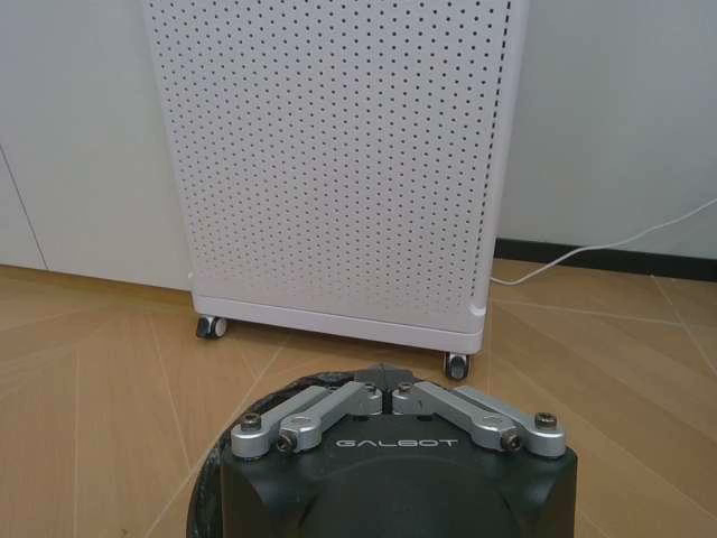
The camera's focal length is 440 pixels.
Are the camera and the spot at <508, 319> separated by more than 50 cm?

yes

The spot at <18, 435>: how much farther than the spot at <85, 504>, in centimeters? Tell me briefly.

Approximately 10.5 cm.

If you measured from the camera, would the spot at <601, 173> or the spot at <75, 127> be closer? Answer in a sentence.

The spot at <75, 127> is in front.

